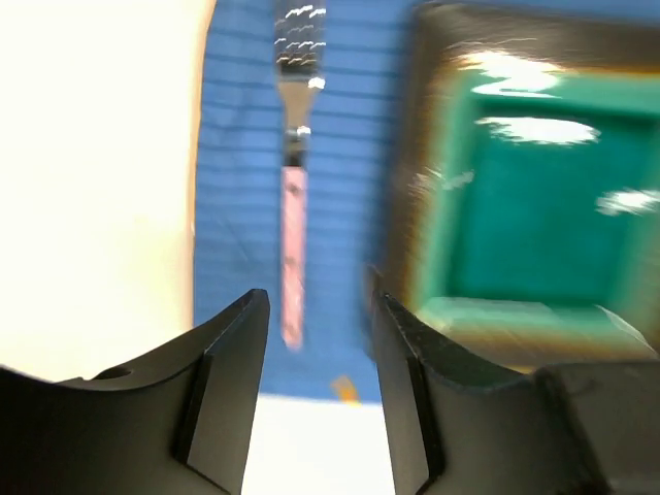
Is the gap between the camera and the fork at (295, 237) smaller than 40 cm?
Yes
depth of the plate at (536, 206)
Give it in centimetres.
27.4
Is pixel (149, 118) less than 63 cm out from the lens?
Yes
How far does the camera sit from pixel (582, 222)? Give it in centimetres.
27.7
